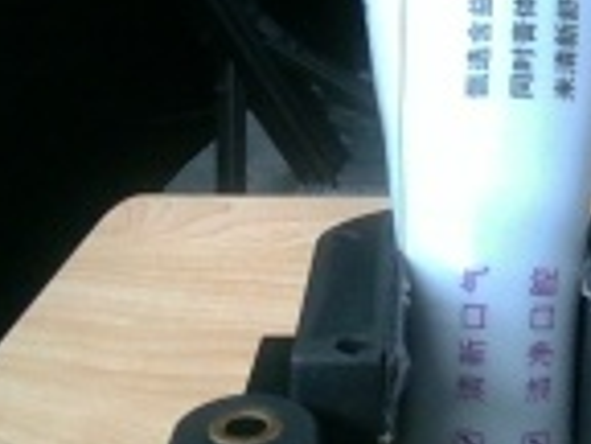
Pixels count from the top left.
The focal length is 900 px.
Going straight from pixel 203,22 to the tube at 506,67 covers 141.7 cm.
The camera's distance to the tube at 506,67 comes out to 8.1 cm.
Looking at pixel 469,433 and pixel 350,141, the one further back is pixel 350,141.
